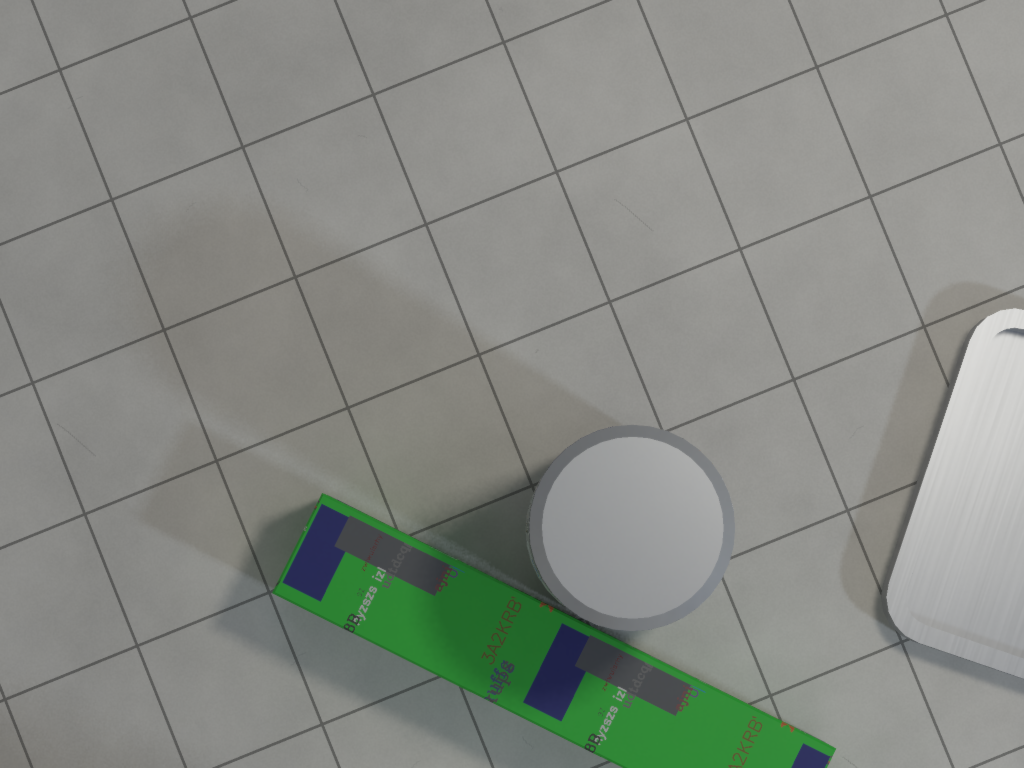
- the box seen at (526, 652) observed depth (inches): 42.4
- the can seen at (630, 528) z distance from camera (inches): 39.4
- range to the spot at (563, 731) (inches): 42.3
